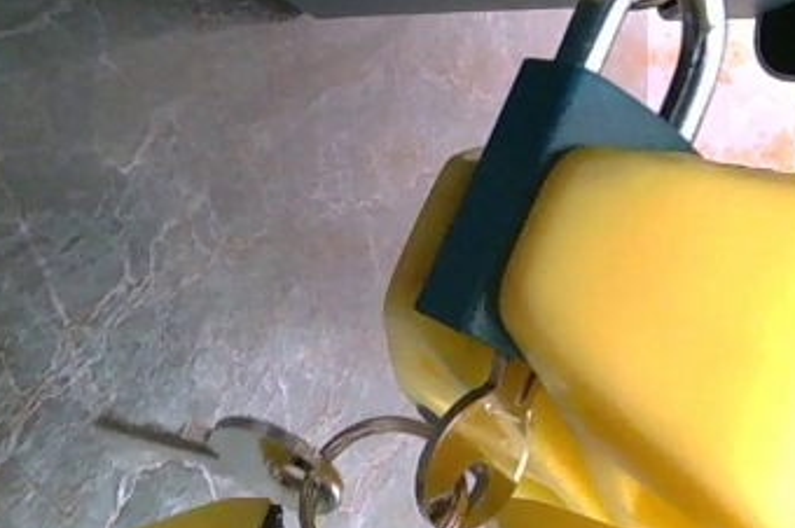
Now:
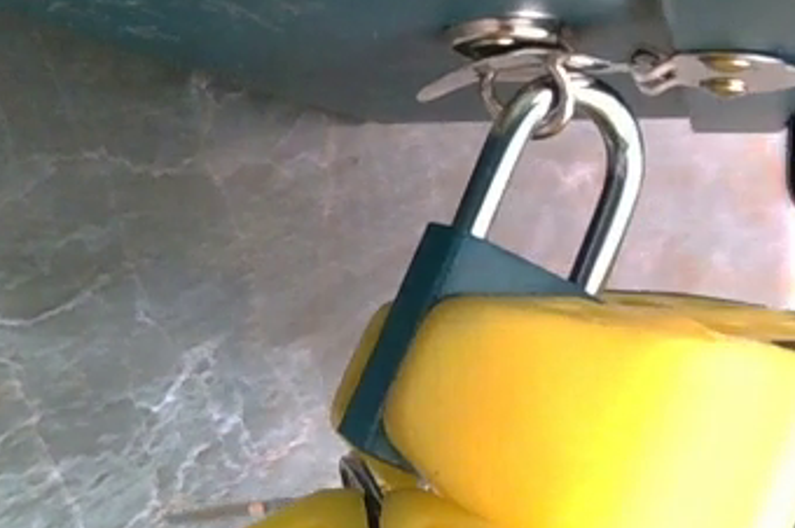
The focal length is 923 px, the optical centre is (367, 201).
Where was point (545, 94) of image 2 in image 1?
moved
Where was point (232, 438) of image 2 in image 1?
[201, 217]
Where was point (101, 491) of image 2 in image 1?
[73, 257]
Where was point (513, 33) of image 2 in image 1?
moved
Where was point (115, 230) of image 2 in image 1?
out of view
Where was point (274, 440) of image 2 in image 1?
[240, 228]
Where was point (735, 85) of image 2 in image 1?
moved
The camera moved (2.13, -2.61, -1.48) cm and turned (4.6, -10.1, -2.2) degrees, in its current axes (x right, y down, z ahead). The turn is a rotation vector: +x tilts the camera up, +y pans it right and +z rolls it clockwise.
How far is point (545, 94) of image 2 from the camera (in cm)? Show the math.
In image 1: it moved, so can't triangulate
Estimated depth: about 9.7 cm
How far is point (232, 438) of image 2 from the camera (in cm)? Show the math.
In image 1: (201, 217)
Lens distortion: small
Without the rotation = (201, 217) rotated by (-4.6, 10.1, 2.2) degrees = (363, 287)
Parallax in y = 287 - 438 = -151 px
Pixels from centre = 287 - 201 = 86 px
Depth = (focal length * move down - pixels from centre * move ahead) / parallax = (923 * (-2.61) - 86 * (-1.48)) / (-151) = (-2409.03 - (-127.28)) / (-151) = -2281.75 / (-151) = 15.1 cm
